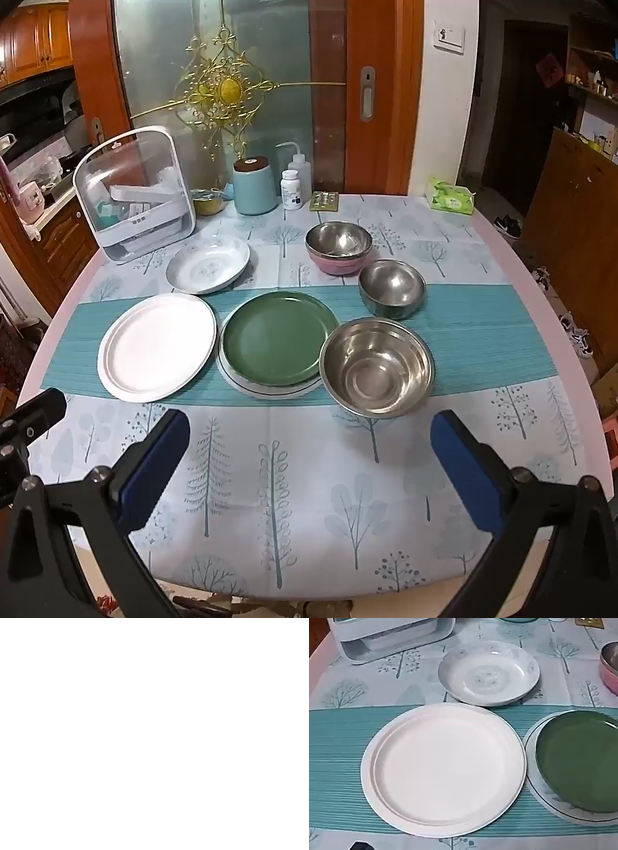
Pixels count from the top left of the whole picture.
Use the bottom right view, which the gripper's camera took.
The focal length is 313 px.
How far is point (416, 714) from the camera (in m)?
0.480
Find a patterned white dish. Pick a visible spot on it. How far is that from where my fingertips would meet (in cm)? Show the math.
Where the fingertips would meet: pixel (493, 843), depth ≈ 13.1 cm
Patterned white dish: pixel (490, 672), depth ≈ 56.4 cm
Forward = object depth − fingertip depth = 56.4 − 13.1 = 43.3 cm
Right of the fingertips ≈ -0.7 cm
Down from the fingertips ≈ -19.9 cm
Distance = √(forward² + right² + down²) = √(43.3² + (-0.7)² + (-19.9)²) = 47.7 cm
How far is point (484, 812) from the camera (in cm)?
38.6
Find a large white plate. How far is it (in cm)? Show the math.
Location: (444, 768)
Opposite edges: (360, 770), (526, 770)
Apparent span = 526 − 360 = 166 px
Real span ≈ 23.0 cm
Depth = focal length × real span / apparent span = 313 × 23.0 / 166 = 43.4 cm
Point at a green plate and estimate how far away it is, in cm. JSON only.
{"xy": [592, 761], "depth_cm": 44.5}
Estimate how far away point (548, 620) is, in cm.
69.1
